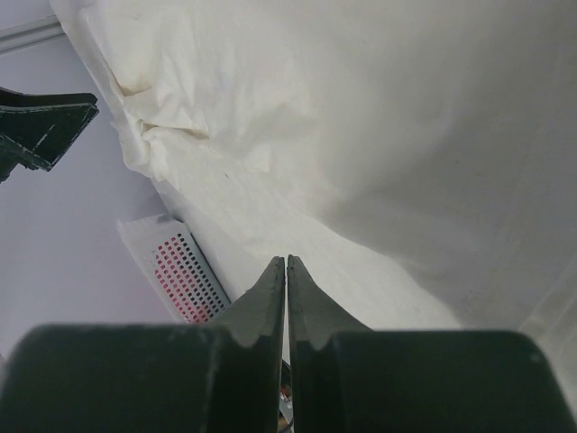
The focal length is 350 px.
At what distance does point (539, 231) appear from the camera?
0.293 ft

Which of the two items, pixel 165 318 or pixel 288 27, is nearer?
pixel 288 27

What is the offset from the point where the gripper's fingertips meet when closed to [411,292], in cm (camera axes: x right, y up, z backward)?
(5.6, -1.4, -0.7)

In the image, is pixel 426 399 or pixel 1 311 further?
pixel 1 311

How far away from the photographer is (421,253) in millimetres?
132

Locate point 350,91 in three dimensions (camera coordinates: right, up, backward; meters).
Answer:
(0.021, 0.045, -0.122)

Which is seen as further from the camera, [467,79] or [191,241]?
[191,241]

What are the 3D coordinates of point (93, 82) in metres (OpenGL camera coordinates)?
(-0.433, 0.306, -0.769)

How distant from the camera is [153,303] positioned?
2.813 feet

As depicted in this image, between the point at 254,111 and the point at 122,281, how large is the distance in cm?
76.5

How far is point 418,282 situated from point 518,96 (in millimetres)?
83

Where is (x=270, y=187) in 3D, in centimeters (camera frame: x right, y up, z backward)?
(-1.2, 2.1, -22.0)

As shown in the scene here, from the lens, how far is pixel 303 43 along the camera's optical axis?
0.426 ft

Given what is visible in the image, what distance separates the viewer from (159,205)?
82.0cm

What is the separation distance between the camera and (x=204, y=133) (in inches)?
10.76

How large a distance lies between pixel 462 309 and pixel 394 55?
0.091 meters

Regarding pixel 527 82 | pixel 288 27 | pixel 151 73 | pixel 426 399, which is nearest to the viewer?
pixel 426 399

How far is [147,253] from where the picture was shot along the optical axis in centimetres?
61.5

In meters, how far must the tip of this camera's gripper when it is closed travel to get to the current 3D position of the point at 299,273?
0.032

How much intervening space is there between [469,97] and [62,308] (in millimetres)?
898

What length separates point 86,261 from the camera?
0.783 metres

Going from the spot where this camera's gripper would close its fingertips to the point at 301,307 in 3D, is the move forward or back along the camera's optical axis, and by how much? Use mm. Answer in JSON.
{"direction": "back", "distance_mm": 60}

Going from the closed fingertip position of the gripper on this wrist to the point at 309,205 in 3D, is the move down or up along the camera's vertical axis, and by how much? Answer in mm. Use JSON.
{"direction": "up", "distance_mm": 26}

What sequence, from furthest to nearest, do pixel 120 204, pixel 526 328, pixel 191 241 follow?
pixel 120 204 > pixel 191 241 > pixel 526 328

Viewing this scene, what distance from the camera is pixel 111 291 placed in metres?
0.810

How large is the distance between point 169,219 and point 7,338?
42.8 cm
